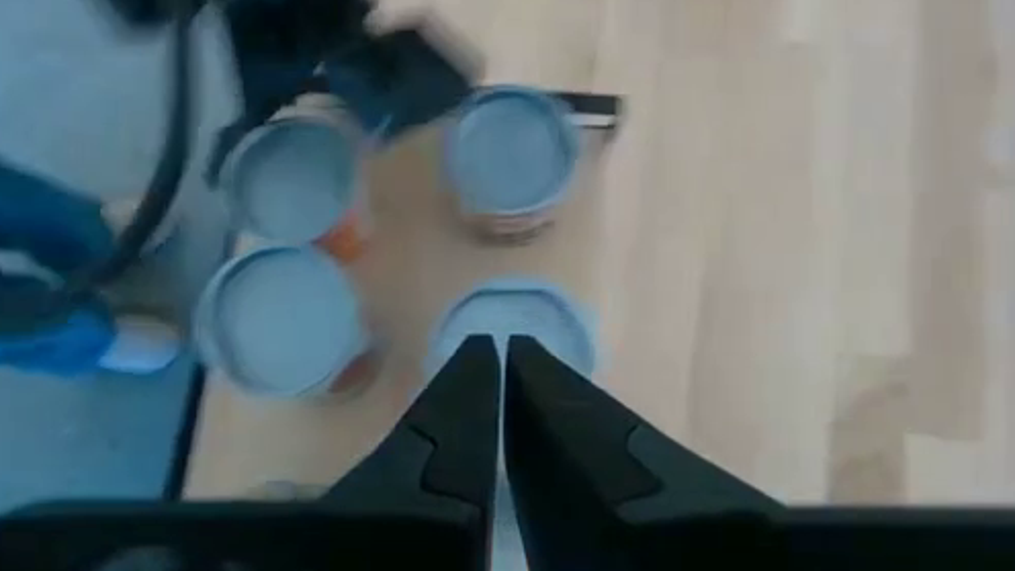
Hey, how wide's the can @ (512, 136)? 61 mm.
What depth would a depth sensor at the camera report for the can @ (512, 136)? 311 mm.
